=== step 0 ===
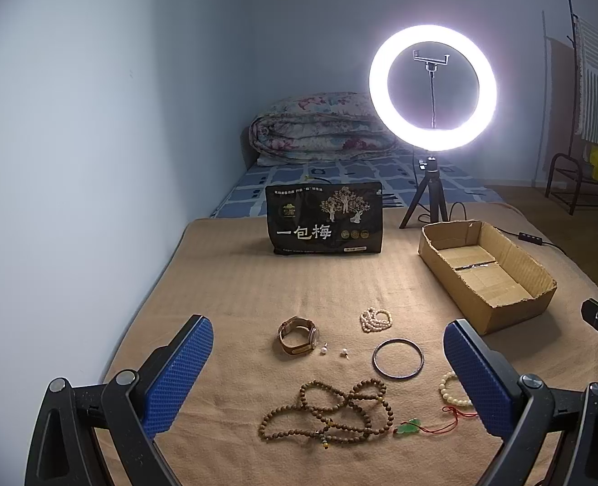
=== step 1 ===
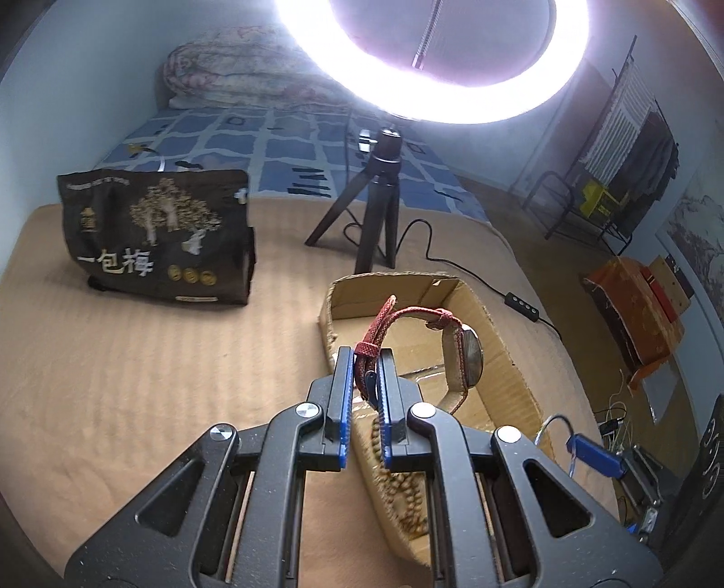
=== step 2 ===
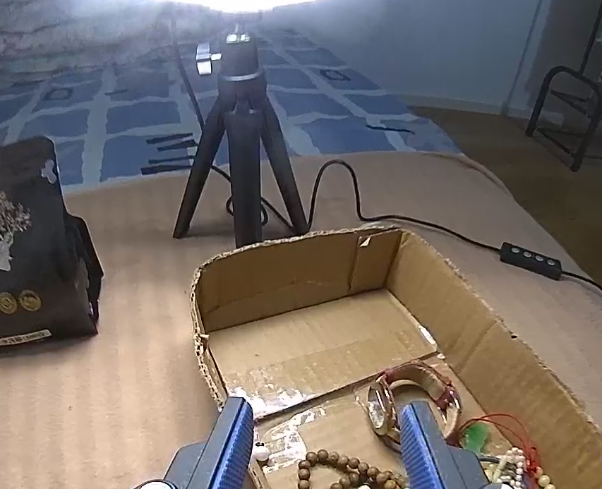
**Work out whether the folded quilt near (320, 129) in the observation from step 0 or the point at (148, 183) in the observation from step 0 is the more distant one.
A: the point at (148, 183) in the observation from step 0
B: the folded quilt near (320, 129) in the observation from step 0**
B

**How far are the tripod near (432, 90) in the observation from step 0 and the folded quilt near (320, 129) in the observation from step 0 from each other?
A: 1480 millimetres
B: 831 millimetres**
B

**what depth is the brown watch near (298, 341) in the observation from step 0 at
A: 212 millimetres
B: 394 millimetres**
B

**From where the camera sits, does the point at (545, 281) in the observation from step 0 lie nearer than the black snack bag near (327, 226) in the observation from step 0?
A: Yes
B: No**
A

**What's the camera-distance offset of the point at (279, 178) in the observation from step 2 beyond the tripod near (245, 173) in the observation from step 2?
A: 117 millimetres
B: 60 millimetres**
B

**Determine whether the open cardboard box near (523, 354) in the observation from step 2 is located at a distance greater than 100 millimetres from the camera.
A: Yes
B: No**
A

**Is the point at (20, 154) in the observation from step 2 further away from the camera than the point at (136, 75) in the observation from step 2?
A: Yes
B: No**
B

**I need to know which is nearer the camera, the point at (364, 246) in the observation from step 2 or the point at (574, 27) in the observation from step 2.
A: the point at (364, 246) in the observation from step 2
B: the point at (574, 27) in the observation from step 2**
A

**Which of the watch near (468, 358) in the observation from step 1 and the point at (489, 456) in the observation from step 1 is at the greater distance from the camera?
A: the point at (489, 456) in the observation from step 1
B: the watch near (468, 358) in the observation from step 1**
B

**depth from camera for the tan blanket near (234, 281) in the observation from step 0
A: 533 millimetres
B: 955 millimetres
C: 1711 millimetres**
A

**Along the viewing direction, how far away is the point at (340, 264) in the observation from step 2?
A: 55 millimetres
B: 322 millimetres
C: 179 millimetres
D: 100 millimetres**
B

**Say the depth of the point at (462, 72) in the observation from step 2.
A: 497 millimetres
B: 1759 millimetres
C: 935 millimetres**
B

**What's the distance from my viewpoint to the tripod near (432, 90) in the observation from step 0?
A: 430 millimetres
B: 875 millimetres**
A

